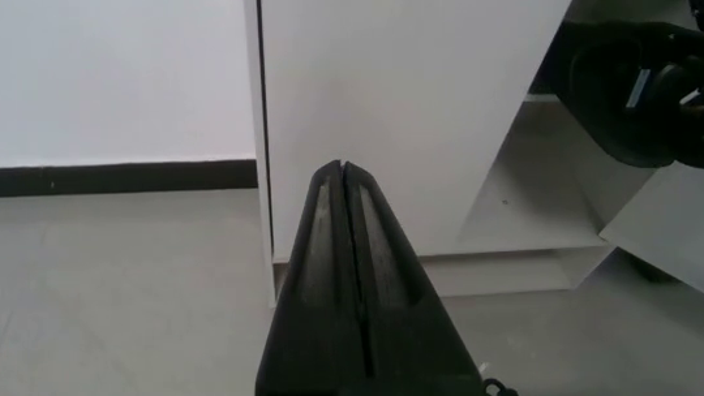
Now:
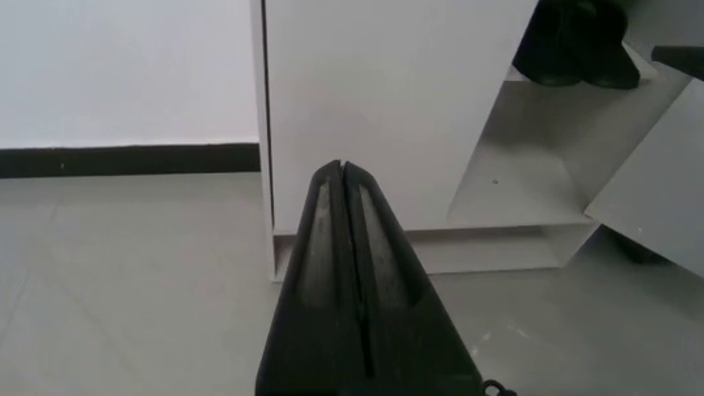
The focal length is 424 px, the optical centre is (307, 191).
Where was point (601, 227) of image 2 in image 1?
[617, 249]
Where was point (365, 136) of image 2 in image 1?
[371, 164]
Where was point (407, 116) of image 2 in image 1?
[416, 144]
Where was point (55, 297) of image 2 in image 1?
[44, 325]
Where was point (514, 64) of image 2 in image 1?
[529, 83]
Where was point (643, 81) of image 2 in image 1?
hidden
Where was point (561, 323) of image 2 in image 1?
[574, 350]
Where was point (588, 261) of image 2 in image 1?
[602, 283]
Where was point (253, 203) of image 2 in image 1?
[252, 223]
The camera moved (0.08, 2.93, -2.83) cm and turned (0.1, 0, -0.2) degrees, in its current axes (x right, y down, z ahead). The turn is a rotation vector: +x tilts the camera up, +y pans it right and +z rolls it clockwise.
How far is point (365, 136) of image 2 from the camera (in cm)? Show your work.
In image 1: (371, 164)
Lens distortion: small
Without the rotation = (371, 164) rotated by (-0.1, 0, 0.2) degrees = (371, 165)
Disparity in y = 165 - 136 = 29 px
Pixels from centre = 165 - 191 = -26 px
Depth = (focal length * move down - pixels from centre * move ahead) / disparity = (424 * 2.93 - (-26) * (-2.83)) / 29 = (1242.32 - 73.58) / 29 = 1168.74 / 29 = 40.3 cm
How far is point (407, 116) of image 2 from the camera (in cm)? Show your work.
In image 1: (416, 144)
Lens distortion: small
Without the rotation = (416, 144) rotated by (-0.1, 0, 0.2) degrees = (416, 145)
Disparity in y = 145 - 116 = 29 px
Pixels from centre = 145 - 191 = -46 px
Depth = (focal length * move down - pixels from centre * move ahead) / disparity = (424 * 2.93 - (-46) * (-2.83)) / 29 = (1242.32 - 130.18) / 29 = 1112.14 / 29 = 38.3 cm
